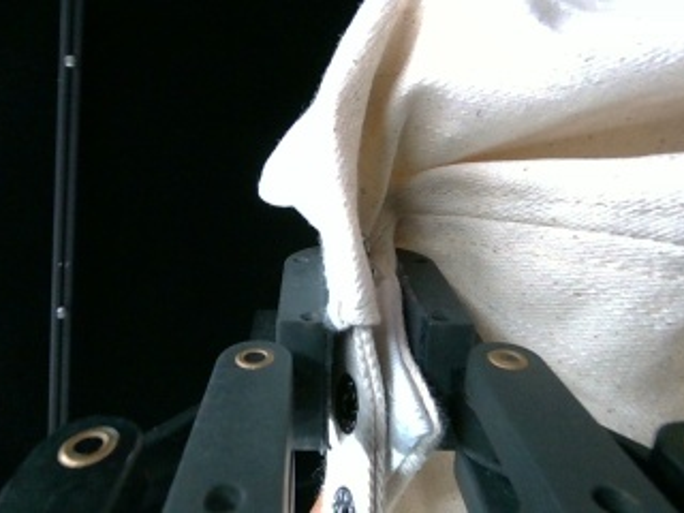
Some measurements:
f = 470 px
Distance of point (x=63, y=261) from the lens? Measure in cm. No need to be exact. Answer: It's 96 centimetres away.
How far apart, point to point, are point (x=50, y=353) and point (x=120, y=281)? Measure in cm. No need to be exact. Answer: Roughly 22 centimetres.
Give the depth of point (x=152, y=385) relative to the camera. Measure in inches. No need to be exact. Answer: It's about 44 inches away.
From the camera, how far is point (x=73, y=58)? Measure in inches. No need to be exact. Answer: Point (x=73, y=58) sits about 34 inches away.
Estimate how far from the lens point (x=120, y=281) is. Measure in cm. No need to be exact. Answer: About 103 centimetres.
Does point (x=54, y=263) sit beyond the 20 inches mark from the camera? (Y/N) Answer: Y.
